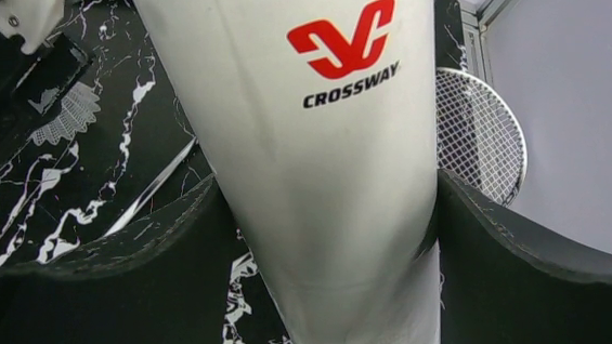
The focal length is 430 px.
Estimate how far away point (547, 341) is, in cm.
6.4
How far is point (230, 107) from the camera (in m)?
0.088
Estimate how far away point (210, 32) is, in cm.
7.8
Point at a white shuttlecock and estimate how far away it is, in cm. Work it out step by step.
Pixel: (79, 104)
Opposite edges: (49, 143), (93, 93)
Apparent size = sqrt((93 - 49)^2 + (143 - 93)^2) = 67 px
Real size: about 5.7 cm
Depth = focal length * real size / apparent size = 430 * 5.7 / 67 = 36.6 cm
